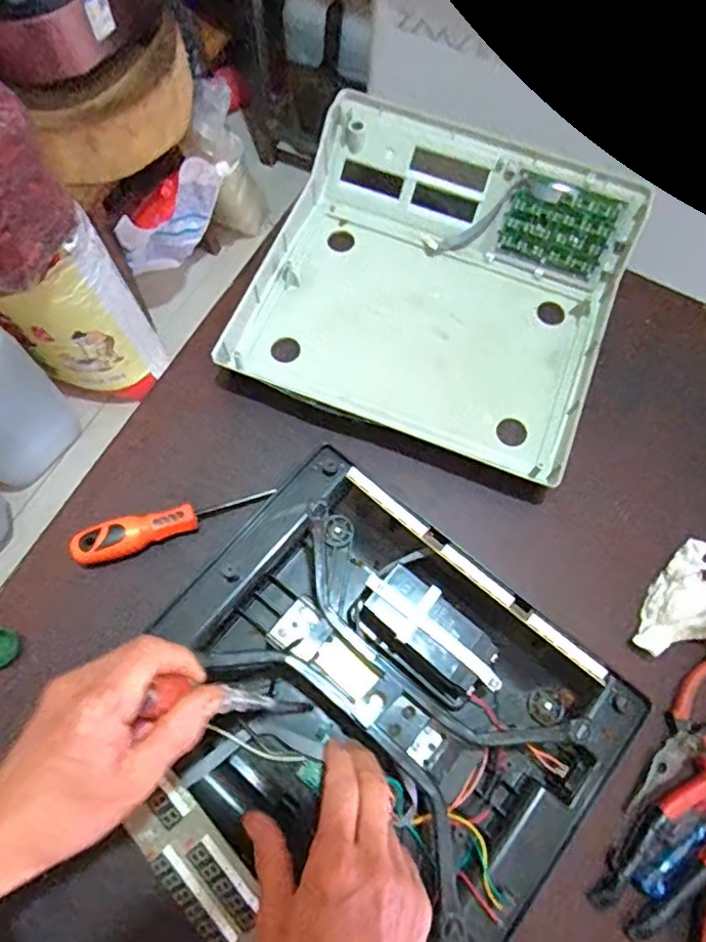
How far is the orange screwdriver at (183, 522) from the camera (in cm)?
53.9
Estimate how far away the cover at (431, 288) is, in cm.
62.4
